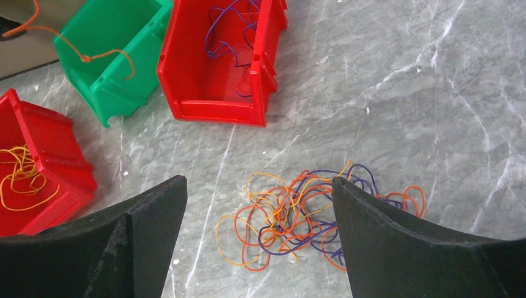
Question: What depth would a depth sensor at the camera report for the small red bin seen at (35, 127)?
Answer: 13.6 inches

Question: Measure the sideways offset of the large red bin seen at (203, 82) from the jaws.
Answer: Left: 3.3 inches

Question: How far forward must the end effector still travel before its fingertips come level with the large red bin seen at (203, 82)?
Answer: 8.7 inches

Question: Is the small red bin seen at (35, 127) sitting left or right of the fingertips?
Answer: Left

